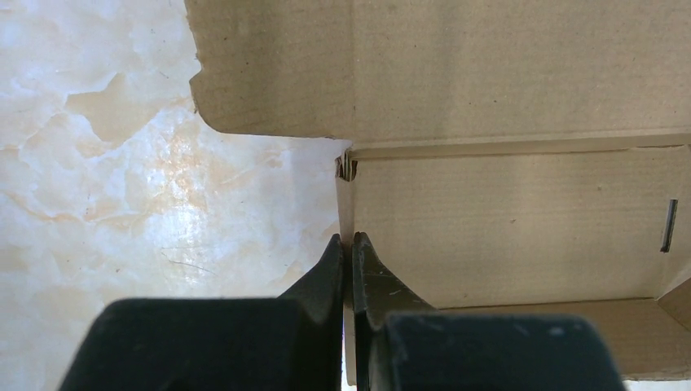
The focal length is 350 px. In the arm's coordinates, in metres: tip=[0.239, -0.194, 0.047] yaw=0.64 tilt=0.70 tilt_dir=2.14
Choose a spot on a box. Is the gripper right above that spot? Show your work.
Box: pixel (507, 105)
Going straight down, the gripper lands at: (347, 223)
Offset right in the picture ≈ 0.074 m
Offset up in the picture ≈ 0.059 m
Picture right, in the arm's axes = (cos(yaw), sin(yaw)) = (cos(0.64), sin(0.64)) = (0.802, 0.597)
Picture up, in the arm's axes = (-sin(yaw), cos(yaw)) = (-0.597, 0.802)
Move = offset right * picture right + offset up * picture up = 0.074 * (0.802, 0.597) + 0.059 * (-0.597, 0.802) = (0.024, 0.091) m
Target = tip + move = (0.239, -0.194) + (0.024, 0.091) = (0.263, -0.103) m
Distance to move = sqrt(0.024^2 + 0.091^2) = 0.094 m
Lined up (within 0.02 m)? 0.094 >= 0.02, so no
